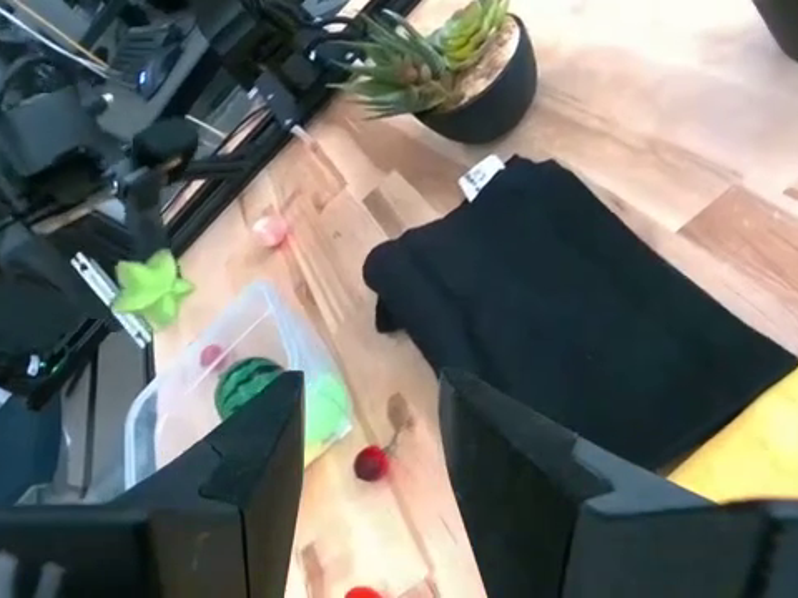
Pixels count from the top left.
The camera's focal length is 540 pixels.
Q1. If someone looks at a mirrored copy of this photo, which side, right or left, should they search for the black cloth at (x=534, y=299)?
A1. left

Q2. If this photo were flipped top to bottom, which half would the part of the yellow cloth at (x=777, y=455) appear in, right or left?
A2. right

